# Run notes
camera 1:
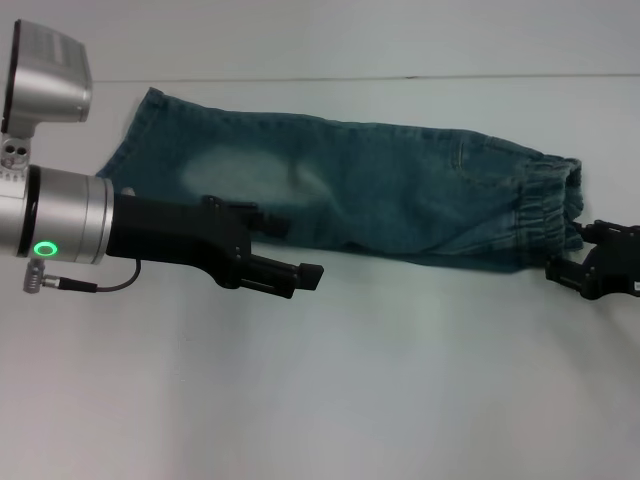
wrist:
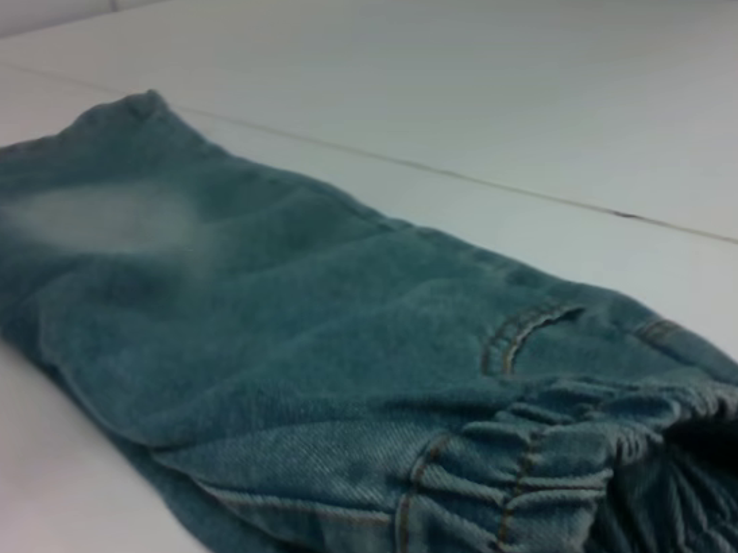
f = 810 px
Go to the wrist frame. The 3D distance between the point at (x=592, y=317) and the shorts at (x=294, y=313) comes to 4.6 inches.
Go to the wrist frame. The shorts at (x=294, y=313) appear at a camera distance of 13.0 inches.
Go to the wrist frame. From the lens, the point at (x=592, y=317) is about 12.0 inches away.
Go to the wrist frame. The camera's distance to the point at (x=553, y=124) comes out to 22.1 inches.
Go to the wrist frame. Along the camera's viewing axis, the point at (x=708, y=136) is 20.6 inches out.
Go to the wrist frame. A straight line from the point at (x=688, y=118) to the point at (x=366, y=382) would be 15.1 inches long.
